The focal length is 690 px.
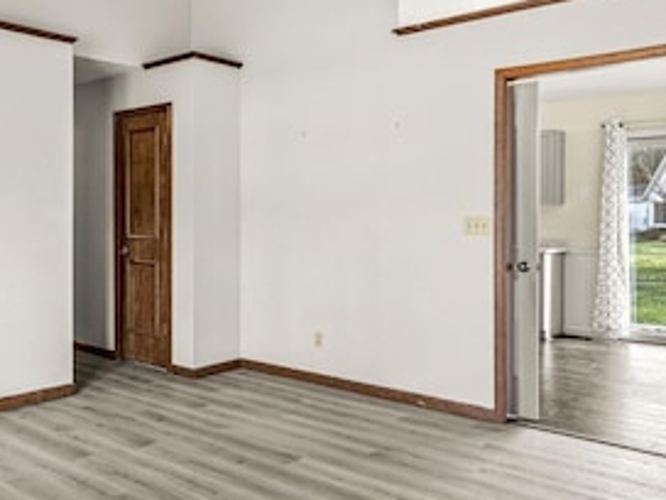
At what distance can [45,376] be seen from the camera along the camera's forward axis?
4.76 metres

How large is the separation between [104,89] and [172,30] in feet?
2.76

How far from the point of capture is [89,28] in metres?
5.24

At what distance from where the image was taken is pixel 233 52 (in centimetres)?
604

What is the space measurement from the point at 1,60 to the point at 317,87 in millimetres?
2420

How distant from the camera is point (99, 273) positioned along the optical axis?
6318mm

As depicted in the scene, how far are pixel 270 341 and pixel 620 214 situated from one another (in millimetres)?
4698

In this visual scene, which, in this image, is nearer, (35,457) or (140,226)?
(35,457)

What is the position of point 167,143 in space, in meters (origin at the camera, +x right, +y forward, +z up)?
(-1.42, 5.67, 0.90)

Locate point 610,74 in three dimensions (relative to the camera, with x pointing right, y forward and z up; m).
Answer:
(2.54, 7.27, 1.69)

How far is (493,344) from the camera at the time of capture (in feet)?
15.8

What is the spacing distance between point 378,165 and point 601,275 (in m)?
4.17

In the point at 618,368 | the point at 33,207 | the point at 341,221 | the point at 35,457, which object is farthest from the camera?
the point at 618,368

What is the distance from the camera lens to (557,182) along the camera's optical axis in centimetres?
886

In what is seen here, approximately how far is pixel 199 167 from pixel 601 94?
5.10m

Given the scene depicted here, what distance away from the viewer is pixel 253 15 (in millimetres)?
5920

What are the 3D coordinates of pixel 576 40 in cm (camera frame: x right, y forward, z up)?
(139, 450, 126)

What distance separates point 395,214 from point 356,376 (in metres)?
1.26

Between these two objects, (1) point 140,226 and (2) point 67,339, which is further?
(1) point 140,226

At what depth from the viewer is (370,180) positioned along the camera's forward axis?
532 cm

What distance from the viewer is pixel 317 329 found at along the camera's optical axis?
5.62 meters

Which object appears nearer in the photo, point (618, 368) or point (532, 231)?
point (532, 231)

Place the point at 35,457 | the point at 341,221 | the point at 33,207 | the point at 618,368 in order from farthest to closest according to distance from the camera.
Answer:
the point at 618,368 → the point at 341,221 → the point at 33,207 → the point at 35,457
